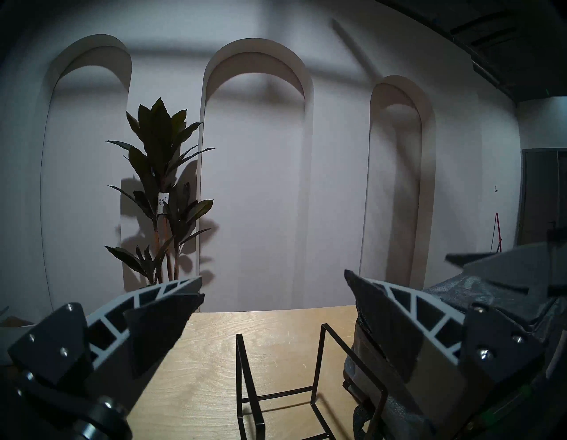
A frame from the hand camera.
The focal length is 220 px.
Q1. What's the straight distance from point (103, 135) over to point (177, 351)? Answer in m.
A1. 1.70

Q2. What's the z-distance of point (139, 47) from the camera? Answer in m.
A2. 1.19

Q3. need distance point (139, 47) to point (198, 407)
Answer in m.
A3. 1.91

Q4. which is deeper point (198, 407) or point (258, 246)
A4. point (258, 246)

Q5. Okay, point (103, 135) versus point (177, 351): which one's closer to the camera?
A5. point (177, 351)

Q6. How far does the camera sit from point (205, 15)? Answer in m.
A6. 1.28

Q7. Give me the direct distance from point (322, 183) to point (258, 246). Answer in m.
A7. 0.71

